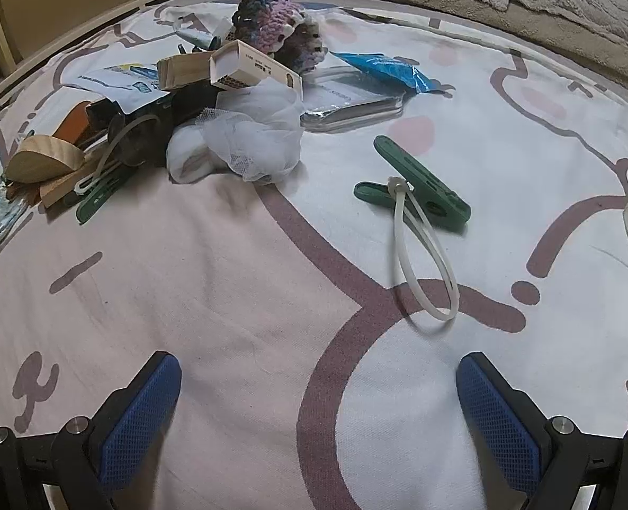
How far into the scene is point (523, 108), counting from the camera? 20.3 cm.
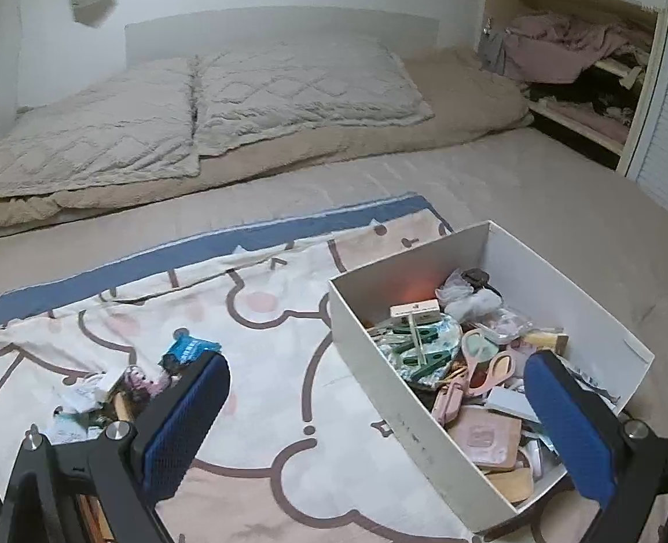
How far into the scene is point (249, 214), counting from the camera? 71.2 cm.
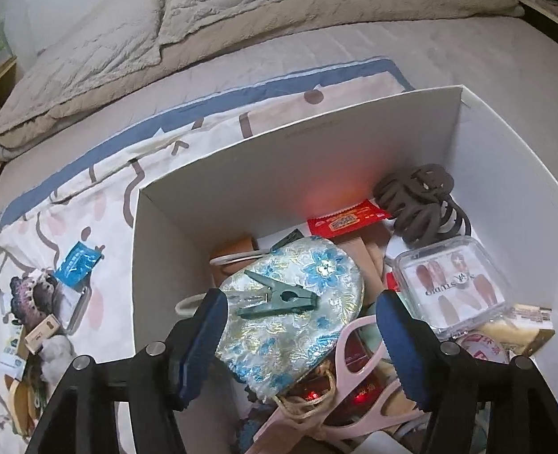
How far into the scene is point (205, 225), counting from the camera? 22.8 cm.
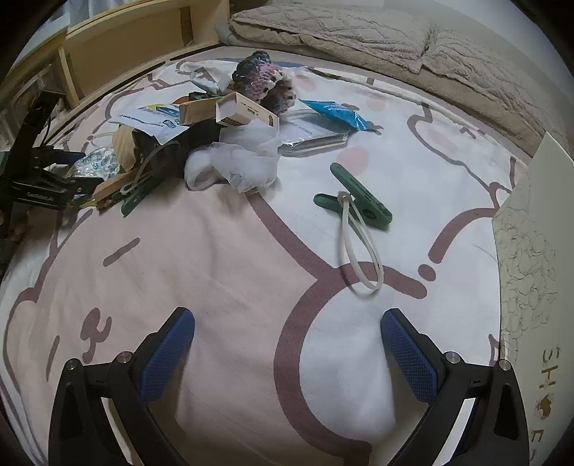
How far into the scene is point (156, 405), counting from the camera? 7.4 cm.
